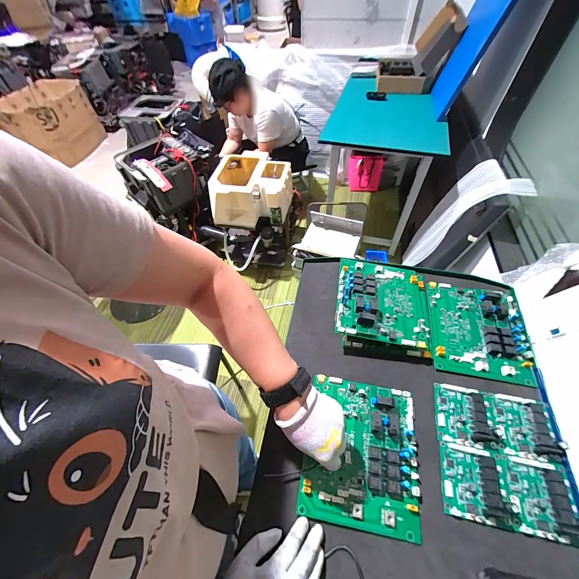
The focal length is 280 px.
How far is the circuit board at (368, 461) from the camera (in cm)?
43.0
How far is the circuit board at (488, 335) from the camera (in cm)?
55.2
